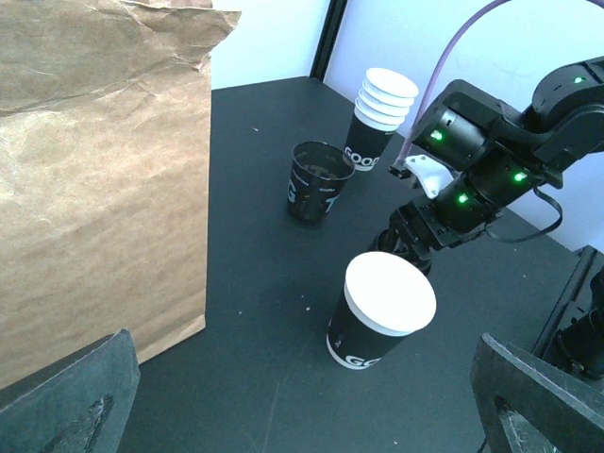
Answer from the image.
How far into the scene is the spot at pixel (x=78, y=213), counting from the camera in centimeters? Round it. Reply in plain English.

Roughly 21 centimetres.

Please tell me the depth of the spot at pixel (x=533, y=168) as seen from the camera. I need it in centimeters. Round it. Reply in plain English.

Close to 33 centimetres.

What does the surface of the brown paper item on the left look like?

It is wrinkled and creased, especially near the top.

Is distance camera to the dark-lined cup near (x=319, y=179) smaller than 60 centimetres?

Yes.

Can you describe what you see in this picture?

Your open gripper jaws face a dark table with black cups, some with white tops, a large brown paper item on the left, and a black robotic arm with green lights on the right.

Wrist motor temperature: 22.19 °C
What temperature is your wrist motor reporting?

22.19 °C

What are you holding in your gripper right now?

Nothing; the jaws are open

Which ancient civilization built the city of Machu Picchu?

The Inca

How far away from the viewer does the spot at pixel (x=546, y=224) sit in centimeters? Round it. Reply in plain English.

Its depth is about 73 centimetres.

